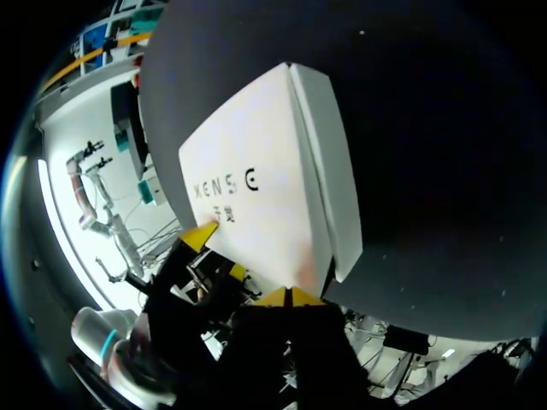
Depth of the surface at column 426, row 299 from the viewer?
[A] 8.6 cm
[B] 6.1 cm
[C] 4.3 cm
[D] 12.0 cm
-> D
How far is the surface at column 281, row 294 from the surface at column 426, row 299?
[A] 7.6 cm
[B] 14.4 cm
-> B
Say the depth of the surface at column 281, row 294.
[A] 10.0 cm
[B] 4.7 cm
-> A
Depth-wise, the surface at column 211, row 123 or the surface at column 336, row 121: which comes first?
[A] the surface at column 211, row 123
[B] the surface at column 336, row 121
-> B
